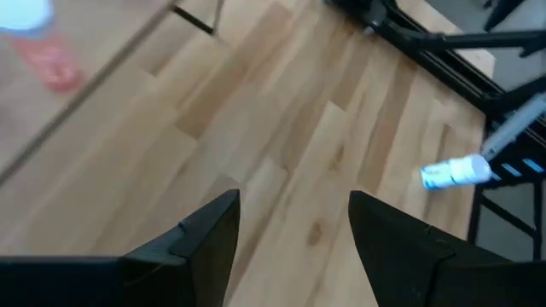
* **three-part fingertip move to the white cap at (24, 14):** Left: 131 mm, up: 75 mm and forward: 51 mm
